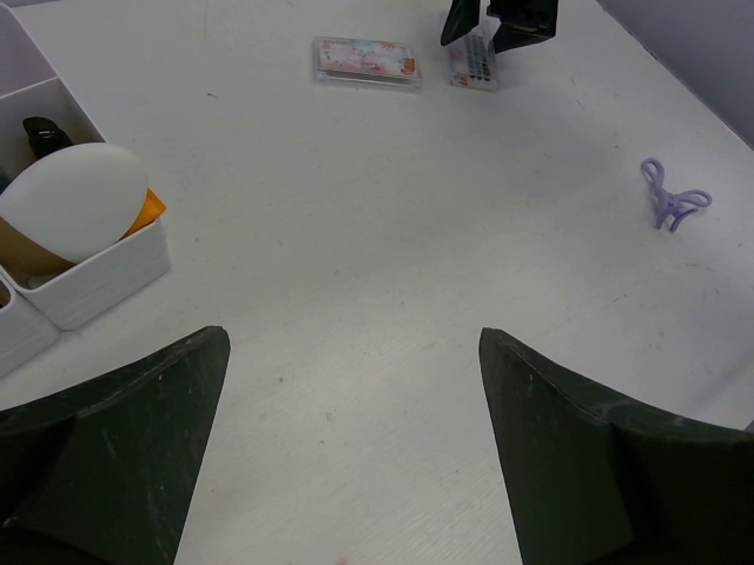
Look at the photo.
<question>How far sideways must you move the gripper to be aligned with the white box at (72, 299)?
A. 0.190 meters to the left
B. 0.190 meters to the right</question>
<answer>A</answer>
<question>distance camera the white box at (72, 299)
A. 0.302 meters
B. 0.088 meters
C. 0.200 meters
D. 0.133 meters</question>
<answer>A</answer>
